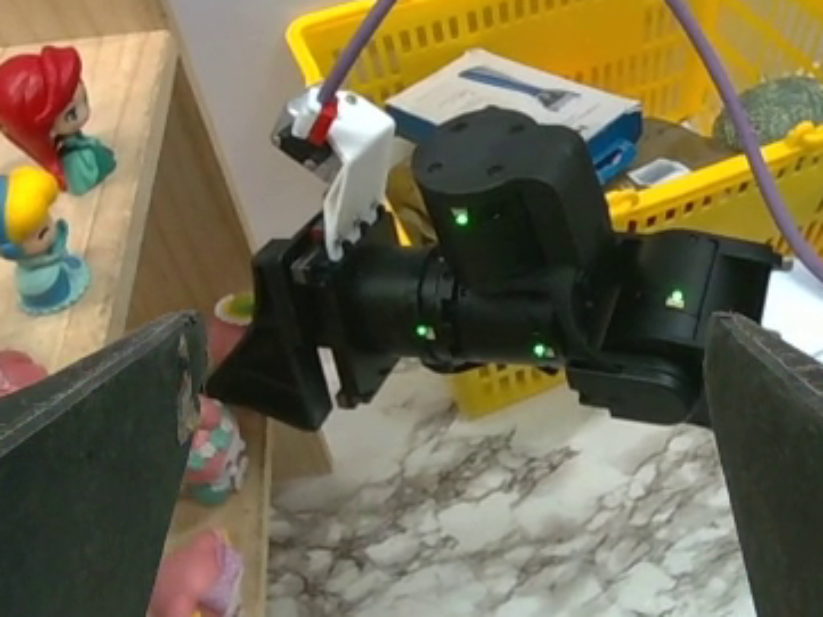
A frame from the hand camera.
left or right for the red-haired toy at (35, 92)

left

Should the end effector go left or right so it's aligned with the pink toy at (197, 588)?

left

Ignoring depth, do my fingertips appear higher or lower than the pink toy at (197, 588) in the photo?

higher

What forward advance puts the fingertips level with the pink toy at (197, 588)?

47 mm

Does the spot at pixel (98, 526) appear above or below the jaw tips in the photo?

below

